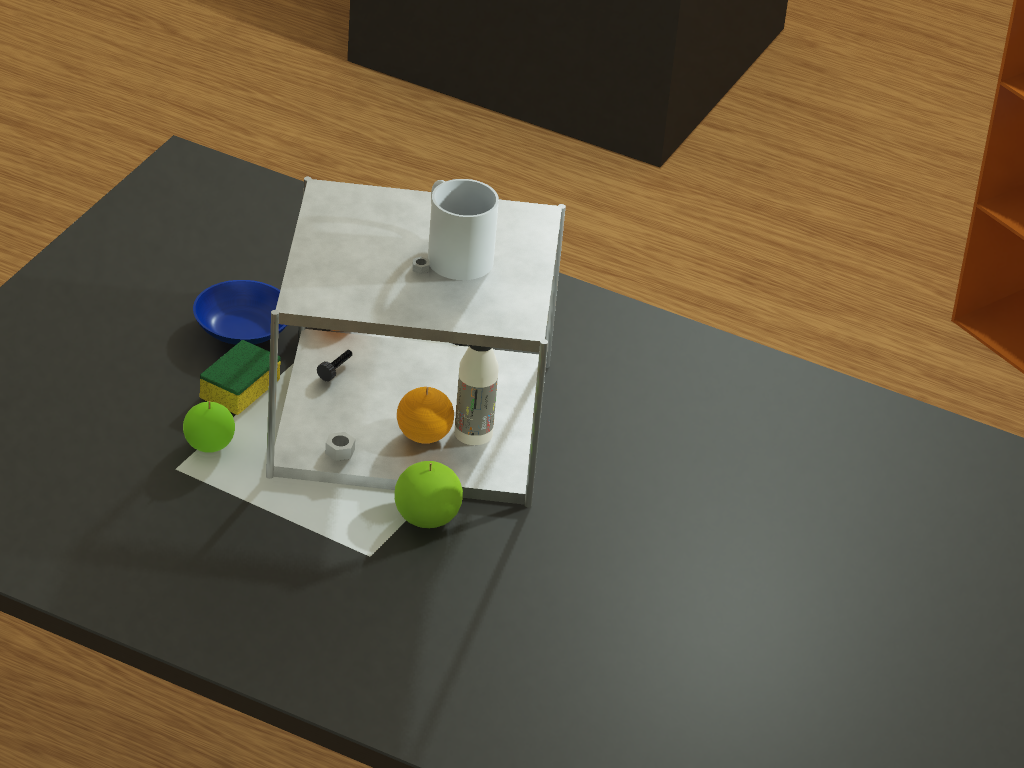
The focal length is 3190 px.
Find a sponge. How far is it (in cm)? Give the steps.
Pixel: (237, 377)
Opposite edges: (221, 358), (255, 399)
Size in the image = √((255 − 221)² + (399 − 358)²) = 53 px
True size ≈ 6.8 cm
Depth = focal length × true size ÷ size in the image = 3190 × 6.8 ÷ 53 = 409.3 cm
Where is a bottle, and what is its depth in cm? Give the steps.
Pixel: (476, 395)
Opposite edges: (457, 393), (495, 397)
Size in the image = √((495 − 457)² + (397 − 393)²) = 38 px
True size ≈ 4.7 cm
Depth = focal length × true size ÷ size in the image = 3190 × 4.7 ÷ 38 = 394.6 cm
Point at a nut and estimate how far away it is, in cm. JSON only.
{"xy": [420, 265], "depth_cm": 376.6}
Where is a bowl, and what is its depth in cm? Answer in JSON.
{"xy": [237, 311], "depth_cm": 409.0}
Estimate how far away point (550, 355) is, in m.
4.040
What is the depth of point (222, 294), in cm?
409.0
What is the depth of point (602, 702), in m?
3.571
